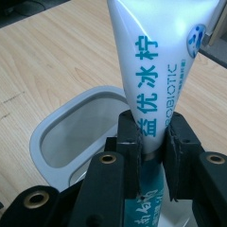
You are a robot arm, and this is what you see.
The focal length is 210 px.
Estimate the distance between the camera and the grey container at pixel (68, 142). Roughly is fine. Don't use digits. sixteen centimetres
What distance is the white tube at pixel (158, 71) from the camera at? Roughly is fine. Don't use digits. eight centimetres
If you measured from the camera, would the surface at (99, 60) or the surface at (170, 149) be closer? the surface at (170, 149)
